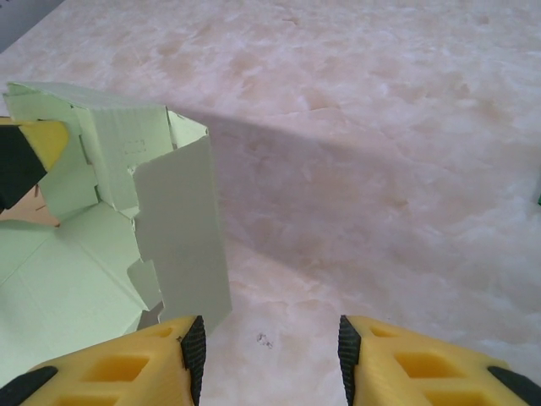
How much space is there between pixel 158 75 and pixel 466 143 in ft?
1.243

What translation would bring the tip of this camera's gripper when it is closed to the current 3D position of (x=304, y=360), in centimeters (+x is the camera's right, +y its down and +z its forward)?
(2.3, 7.2, 13.7)

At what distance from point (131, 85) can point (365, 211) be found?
0.360 metres

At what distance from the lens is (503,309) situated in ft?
0.722

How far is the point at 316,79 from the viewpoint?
375mm

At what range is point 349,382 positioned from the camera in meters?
0.084

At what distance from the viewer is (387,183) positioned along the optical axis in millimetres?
288

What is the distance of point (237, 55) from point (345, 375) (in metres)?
0.424

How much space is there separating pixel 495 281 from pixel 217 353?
20.5 centimetres

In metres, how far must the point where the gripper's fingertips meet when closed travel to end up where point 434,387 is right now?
0.046

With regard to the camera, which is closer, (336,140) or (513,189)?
(513,189)

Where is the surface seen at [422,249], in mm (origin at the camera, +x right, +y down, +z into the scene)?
(115, 33, 252)

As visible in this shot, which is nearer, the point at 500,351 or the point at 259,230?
the point at 500,351

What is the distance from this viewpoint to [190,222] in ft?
0.610

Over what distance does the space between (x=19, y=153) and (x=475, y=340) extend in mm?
328

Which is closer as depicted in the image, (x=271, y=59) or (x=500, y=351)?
(x=500, y=351)

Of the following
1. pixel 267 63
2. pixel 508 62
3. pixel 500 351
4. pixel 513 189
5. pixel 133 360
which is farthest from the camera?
pixel 267 63

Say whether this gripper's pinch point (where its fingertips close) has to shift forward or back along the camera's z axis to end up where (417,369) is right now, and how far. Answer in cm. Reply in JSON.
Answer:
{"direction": "back", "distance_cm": 2.2}

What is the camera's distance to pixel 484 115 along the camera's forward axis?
0.302 metres

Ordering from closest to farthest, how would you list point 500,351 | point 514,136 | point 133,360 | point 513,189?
point 133,360 < point 500,351 < point 513,189 < point 514,136

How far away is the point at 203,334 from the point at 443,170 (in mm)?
262

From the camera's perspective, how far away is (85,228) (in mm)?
268

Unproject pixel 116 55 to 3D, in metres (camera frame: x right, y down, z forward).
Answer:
(-0.234, -0.229, 0.499)

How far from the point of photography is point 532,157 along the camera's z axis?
27.1cm

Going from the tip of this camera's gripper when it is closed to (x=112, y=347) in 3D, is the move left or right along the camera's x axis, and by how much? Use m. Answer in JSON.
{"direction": "left", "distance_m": 0.035}

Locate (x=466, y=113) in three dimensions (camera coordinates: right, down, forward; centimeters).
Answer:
(18.2, -8.7, 30.7)

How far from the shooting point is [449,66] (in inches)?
13.51
